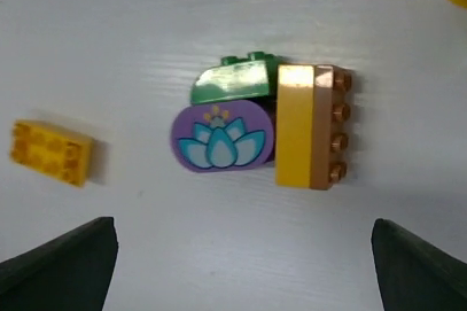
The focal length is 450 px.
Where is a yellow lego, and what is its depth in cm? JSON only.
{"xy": [55, 152], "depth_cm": 30.5}
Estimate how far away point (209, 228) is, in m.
0.294
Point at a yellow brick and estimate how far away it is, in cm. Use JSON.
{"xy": [294, 118], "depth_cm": 23.0}
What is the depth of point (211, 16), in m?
0.270
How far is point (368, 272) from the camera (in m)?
0.261
